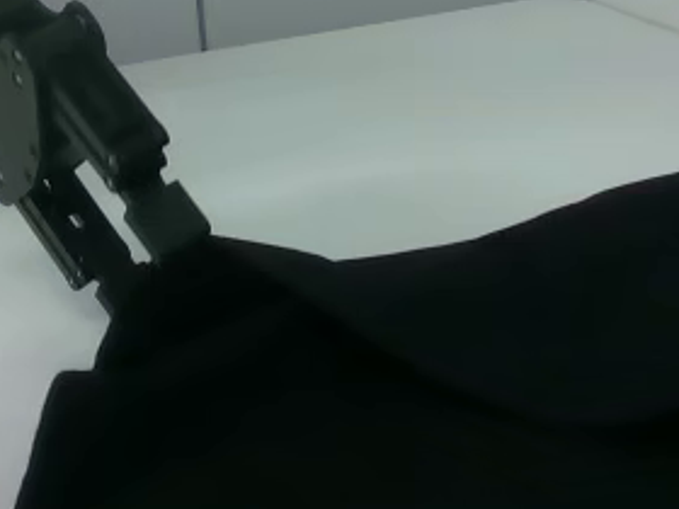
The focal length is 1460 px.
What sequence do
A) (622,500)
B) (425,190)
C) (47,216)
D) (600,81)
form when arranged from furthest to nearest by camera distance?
(600,81) > (425,190) > (47,216) > (622,500)

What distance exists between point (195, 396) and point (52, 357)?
7.4 cm

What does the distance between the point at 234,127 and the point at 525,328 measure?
0.257 m

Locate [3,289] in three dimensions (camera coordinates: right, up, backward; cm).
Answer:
(-12.3, -1.3, -53.8)

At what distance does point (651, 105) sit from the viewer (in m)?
0.674

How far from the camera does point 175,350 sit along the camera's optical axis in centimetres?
45.4

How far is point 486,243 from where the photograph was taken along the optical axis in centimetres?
52.6

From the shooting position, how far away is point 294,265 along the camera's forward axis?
484mm

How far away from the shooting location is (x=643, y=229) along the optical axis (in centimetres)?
52.9

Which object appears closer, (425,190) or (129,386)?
(129,386)

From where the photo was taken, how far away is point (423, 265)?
20.29 inches

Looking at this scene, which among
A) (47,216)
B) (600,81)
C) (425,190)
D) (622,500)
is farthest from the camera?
(600,81)

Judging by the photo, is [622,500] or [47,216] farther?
[47,216]

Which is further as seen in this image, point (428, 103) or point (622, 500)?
point (428, 103)

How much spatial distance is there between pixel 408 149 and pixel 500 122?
5.1cm

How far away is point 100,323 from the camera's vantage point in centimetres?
50.9

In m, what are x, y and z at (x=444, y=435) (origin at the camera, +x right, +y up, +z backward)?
(0.029, -0.050, -0.417)

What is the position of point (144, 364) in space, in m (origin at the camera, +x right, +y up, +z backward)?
(-0.060, -0.034, -0.451)

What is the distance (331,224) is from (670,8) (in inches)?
13.03

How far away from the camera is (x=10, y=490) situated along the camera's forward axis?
1.369 feet

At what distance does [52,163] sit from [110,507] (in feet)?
0.350

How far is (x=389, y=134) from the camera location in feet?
2.167

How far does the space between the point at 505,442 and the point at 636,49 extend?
39.1 centimetres
